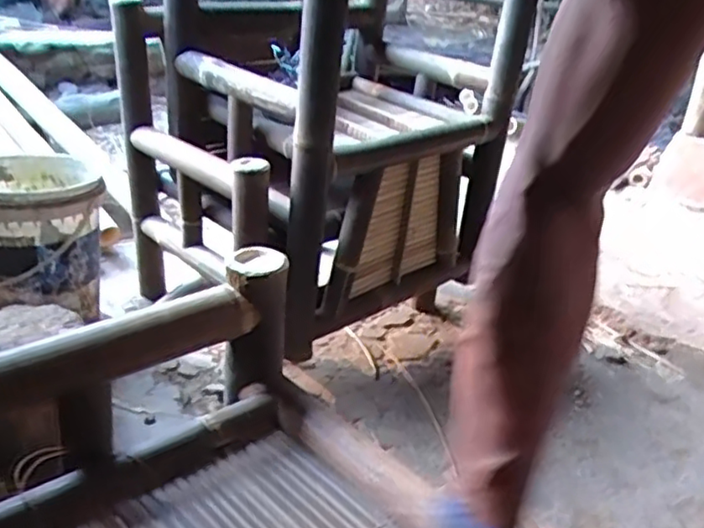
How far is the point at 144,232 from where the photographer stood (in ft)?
5.007

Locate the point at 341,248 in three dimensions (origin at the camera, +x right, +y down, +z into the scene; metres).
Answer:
(-0.023, -0.033, 1.353)

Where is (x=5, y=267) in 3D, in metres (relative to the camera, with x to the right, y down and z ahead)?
(-0.660, 0.006, 1.238)

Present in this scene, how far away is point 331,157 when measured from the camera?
3.931 feet

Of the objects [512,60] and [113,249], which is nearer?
[512,60]

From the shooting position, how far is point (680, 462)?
1.295 meters

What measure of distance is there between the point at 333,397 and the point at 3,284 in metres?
0.684

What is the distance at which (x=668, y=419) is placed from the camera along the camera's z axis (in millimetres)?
1419

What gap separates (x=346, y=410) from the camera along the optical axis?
1335 millimetres

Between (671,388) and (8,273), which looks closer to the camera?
(8,273)

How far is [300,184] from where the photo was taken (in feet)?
3.925

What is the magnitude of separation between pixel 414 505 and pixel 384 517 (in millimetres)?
31

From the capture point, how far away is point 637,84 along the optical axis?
1.055 feet

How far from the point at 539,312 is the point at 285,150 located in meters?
0.948

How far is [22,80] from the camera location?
2030 millimetres

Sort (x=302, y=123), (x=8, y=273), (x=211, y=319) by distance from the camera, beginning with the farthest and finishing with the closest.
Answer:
1. (x=8, y=273)
2. (x=302, y=123)
3. (x=211, y=319)

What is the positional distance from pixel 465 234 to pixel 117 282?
0.872 meters

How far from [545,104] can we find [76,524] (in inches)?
21.33

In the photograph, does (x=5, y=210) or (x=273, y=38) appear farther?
(x=273, y=38)

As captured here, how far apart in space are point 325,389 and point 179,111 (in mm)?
673

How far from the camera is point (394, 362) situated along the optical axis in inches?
59.67

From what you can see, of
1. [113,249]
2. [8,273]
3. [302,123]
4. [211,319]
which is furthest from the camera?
[113,249]

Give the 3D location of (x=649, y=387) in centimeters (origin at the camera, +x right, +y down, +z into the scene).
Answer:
(68.8, 28.5, 152.6)
